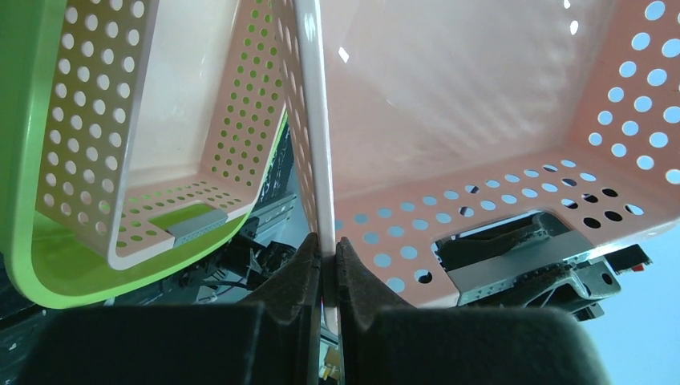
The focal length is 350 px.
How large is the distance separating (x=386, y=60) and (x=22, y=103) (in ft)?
0.552

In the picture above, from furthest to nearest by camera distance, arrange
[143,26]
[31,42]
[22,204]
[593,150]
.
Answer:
[593,150], [143,26], [22,204], [31,42]

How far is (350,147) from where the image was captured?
0.196 meters

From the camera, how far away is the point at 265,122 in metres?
0.387

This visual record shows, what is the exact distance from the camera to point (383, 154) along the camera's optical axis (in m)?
0.207

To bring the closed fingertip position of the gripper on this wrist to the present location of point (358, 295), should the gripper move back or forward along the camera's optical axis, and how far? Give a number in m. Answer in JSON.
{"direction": "back", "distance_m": 0.069}

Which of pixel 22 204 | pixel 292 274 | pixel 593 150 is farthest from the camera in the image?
pixel 593 150

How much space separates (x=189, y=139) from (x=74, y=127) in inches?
6.82

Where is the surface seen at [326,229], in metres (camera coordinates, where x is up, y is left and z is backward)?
(-0.011, 0.002, -0.110)

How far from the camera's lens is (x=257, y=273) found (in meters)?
0.553

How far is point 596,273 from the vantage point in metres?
0.208

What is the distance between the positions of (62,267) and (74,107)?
0.106m

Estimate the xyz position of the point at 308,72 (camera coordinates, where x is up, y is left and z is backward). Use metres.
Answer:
(0.029, 0.006, -0.080)

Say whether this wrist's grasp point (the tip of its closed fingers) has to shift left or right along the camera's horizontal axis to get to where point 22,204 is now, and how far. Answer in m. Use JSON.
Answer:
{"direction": "left", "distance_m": 0.144}

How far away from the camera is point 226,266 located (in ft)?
1.872

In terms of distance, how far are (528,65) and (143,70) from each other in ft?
0.762

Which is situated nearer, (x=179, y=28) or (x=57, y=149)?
(x=57, y=149)

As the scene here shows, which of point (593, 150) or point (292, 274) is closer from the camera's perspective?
point (292, 274)

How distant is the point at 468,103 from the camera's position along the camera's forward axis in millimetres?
216

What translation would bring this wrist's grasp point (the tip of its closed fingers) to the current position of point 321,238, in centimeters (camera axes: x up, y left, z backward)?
(0.4, 0.2, 3.6)

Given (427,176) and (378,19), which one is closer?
(378,19)

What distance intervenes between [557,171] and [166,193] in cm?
32.9

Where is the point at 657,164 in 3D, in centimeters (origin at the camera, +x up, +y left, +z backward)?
(1.9, -19.6, -20.7)

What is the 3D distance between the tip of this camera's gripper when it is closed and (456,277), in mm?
75

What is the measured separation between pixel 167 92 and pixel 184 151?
7.5 centimetres

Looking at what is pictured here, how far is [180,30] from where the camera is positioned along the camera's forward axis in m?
0.309

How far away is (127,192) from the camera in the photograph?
30.9 cm
